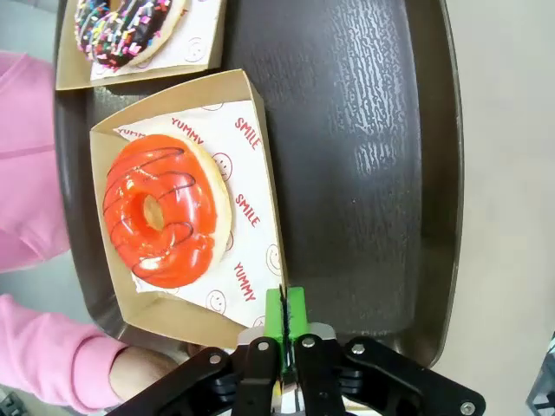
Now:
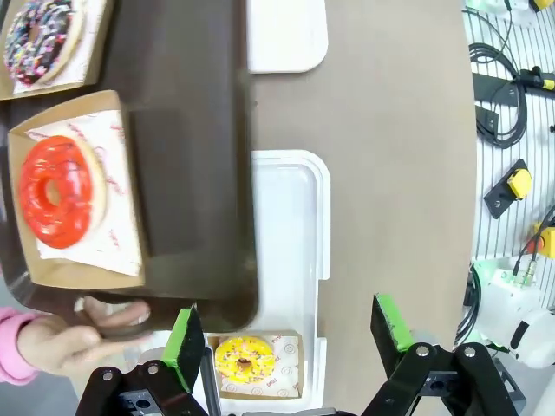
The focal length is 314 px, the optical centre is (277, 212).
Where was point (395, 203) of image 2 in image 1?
[503, 201]
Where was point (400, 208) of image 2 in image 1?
[509, 207]
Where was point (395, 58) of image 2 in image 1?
[495, 34]
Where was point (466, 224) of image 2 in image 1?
out of view
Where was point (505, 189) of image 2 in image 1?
out of view
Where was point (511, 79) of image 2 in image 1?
out of view
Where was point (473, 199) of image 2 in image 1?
out of view
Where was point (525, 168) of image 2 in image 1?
out of view
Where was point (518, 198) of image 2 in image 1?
out of view
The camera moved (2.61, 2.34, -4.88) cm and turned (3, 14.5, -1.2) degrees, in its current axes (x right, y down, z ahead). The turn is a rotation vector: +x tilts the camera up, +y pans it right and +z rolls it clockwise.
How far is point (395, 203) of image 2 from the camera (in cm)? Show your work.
Same point in image 1: (503, 201)
Lens distortion: too large to triangulate
Estimated depth ≈ 44.1 cm
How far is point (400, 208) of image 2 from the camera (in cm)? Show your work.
Same point in image 1: (509, 207)
Lens distortion: too large to triangulate
Estimated depth ≈ 44.2 cm
